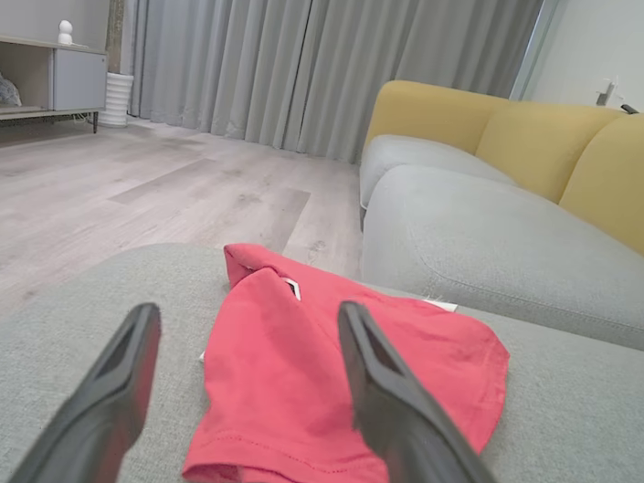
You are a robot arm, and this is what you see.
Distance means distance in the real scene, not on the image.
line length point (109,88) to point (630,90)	2.8 meters
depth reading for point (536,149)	2.0 meters
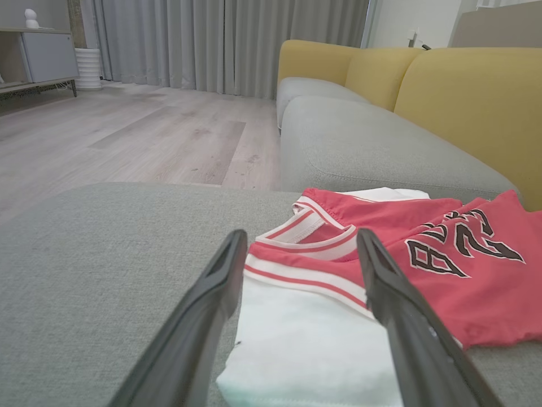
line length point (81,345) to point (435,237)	0.3 meters
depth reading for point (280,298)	0.2 meters
